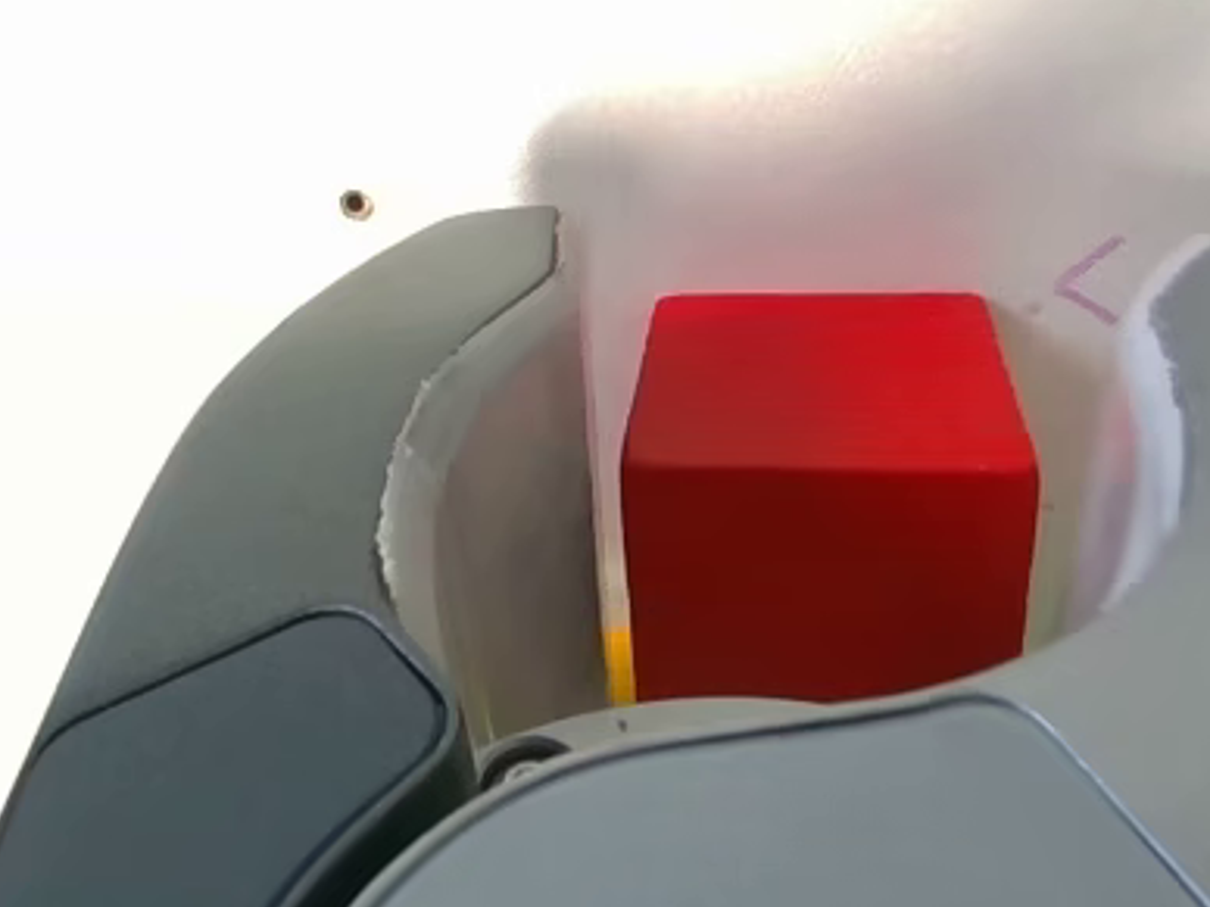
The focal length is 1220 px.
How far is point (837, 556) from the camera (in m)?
0.120
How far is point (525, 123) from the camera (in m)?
0.148
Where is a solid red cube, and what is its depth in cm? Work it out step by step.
Location: (824, 456)
Endpoints: (621, 500), (1036, 495)
Apparent size = √((1036 − 621)² + (500 − 495)²) = 415 px
Physical size ≈ 4.0 cm
Distance from the camera = focal length × physical size / apparent size = 1220 × 4.0 / 415 = 11.8 cm
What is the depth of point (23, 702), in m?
0.212
